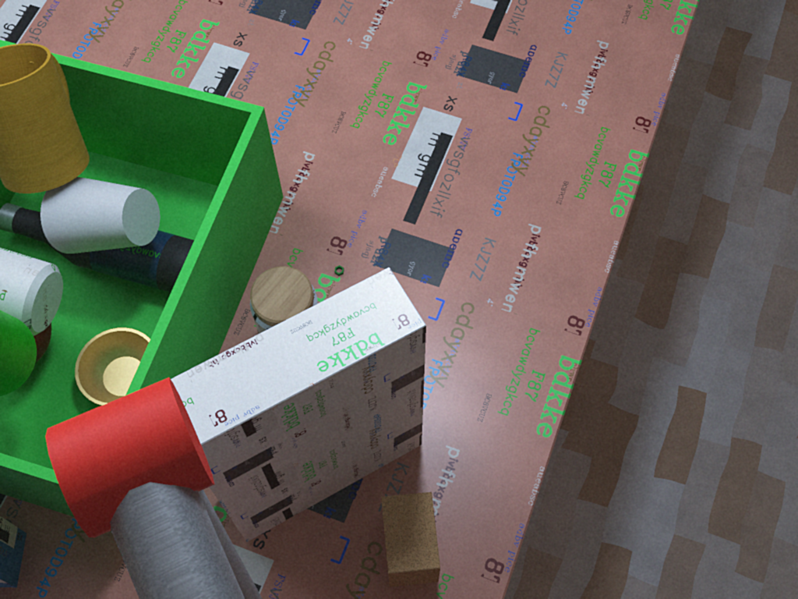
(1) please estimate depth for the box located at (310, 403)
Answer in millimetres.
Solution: 763 mm.
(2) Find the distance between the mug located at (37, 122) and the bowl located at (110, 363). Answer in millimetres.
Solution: Just about 261 mm.
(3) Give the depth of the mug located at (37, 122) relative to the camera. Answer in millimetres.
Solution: 938 mm from the camera.
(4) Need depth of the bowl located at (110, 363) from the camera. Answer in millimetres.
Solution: Depth: 1057 mm.
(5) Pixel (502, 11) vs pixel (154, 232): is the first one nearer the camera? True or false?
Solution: False.
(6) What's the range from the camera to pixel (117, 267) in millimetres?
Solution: The depth is 1060 mm.
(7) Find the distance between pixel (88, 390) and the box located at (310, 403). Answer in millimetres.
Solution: Around 361 mm.
